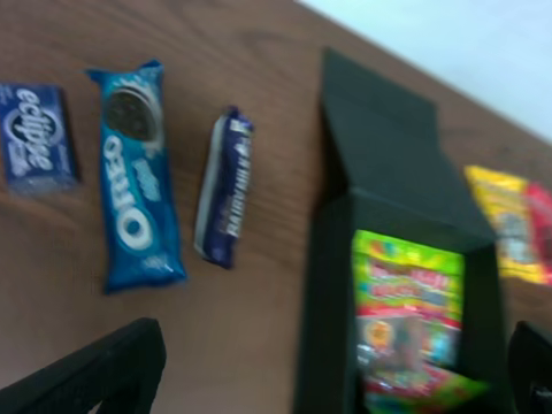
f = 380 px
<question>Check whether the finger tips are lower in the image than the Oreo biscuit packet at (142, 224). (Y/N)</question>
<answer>Y.</answer>
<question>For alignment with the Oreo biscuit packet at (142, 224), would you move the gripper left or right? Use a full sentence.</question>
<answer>The Oreo biscuit packet at (142, 224) is positioned to the gripper's left.</answer>
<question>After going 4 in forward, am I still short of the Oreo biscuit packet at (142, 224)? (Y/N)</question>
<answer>Y</answer>
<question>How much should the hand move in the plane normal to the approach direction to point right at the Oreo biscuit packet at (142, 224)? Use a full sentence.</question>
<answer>To line the gripper up with the Oreo biscuit packet at (142, 224) in its own frame, it should move 5.3 in to the left and 2.1 in down.</answer>
